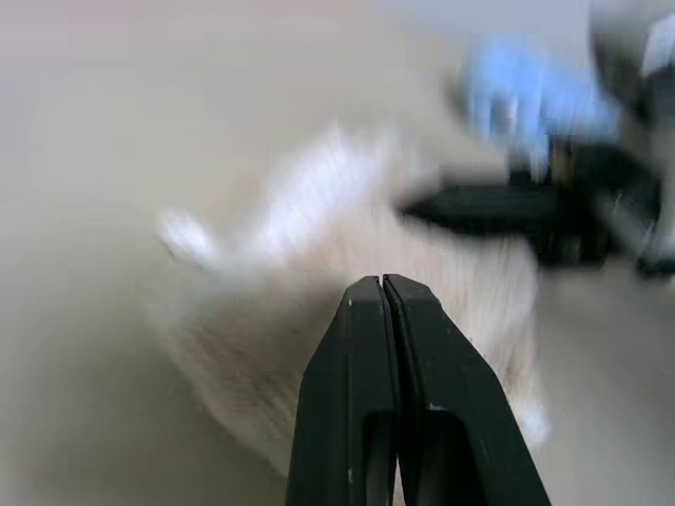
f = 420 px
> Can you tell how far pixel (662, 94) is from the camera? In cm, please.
15.0
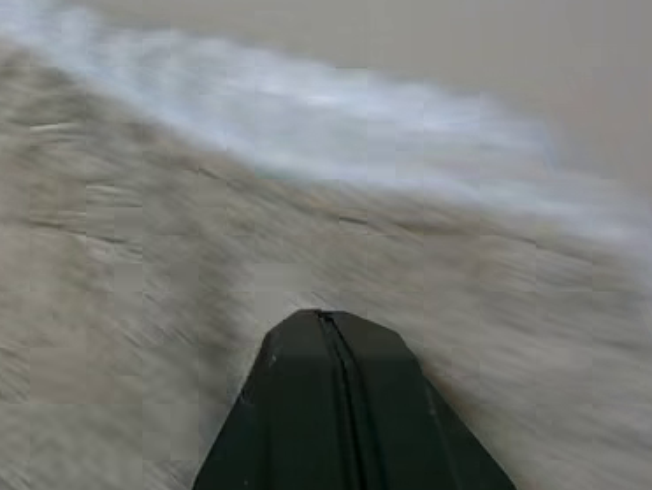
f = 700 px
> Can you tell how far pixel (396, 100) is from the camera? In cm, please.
11.9
